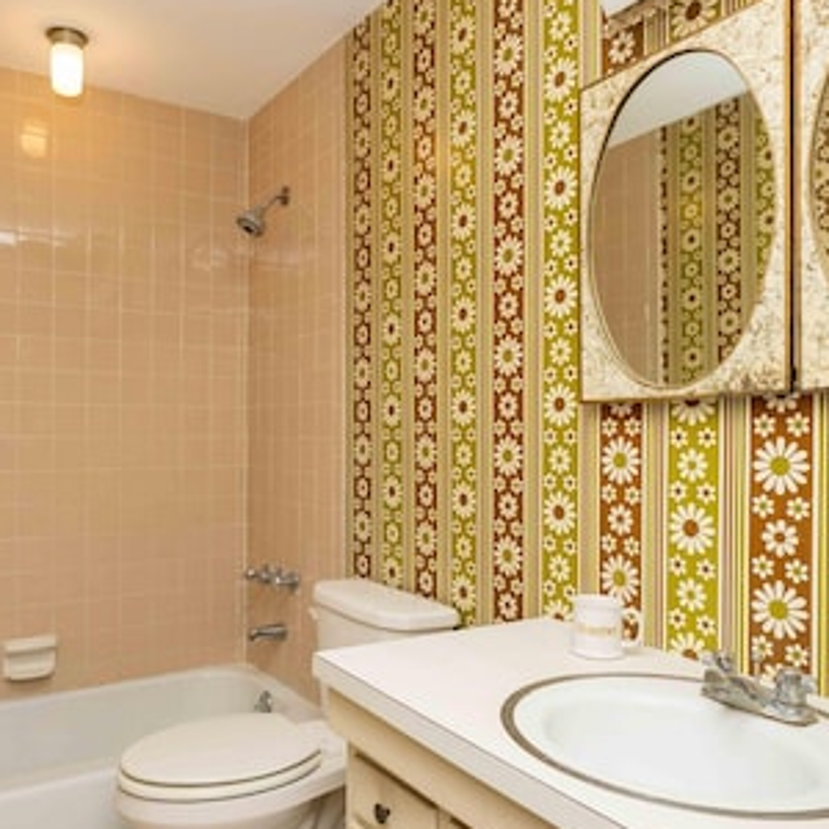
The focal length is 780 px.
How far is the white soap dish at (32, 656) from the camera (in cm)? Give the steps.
Edge pixels: (0, 659), (57, 659)
Physical span ~ 17.2 cm
Apparent span = 57 - 0 = 57 px
Depth = focal length * physical span / apparent span = 780 * 17.2 / 57 = 235.4 cm
